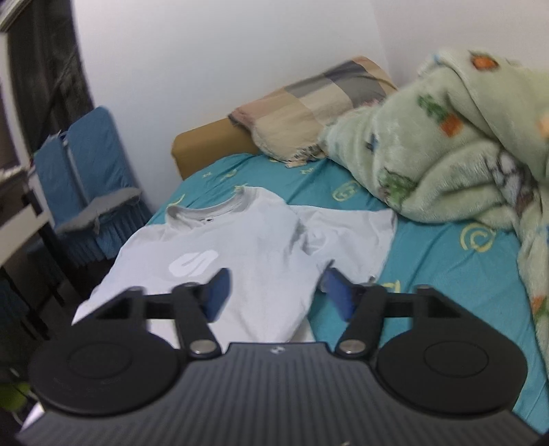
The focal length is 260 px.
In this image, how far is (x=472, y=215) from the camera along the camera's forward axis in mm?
315

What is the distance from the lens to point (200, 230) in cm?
52.8

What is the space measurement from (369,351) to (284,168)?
75.0 cm

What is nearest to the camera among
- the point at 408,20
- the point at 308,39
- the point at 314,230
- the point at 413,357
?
the point at 413,357

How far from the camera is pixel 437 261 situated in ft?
0.98

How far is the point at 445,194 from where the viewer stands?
1.101ft

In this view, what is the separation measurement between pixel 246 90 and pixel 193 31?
415mm

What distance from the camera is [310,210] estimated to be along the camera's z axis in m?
0.49

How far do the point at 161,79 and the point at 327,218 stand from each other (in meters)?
1.09

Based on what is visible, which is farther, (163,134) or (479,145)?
(163,134)

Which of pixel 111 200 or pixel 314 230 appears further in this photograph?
pixel 111 200

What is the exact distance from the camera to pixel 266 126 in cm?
86.1

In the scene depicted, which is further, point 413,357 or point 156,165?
point 156,165

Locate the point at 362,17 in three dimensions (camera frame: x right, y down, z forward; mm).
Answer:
(400, -941, 911)

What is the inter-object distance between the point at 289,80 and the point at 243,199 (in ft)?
2.50

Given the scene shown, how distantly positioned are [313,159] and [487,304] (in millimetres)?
687

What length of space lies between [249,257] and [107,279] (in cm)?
35.1

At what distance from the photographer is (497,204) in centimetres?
28.4

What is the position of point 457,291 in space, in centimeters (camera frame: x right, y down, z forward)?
(21.8, 9.5, 24.6)

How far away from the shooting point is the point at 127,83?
1.01 metres

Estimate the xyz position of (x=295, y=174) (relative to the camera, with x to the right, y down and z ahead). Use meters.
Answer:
(0.045, -0.112, 0.725)

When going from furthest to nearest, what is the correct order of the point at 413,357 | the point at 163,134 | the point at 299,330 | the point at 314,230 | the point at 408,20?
the point at 163,134, the point at 408,20, the point at 314,230, the point at 299,330, the point at 413,357

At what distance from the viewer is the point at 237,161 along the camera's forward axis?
3.111 feet
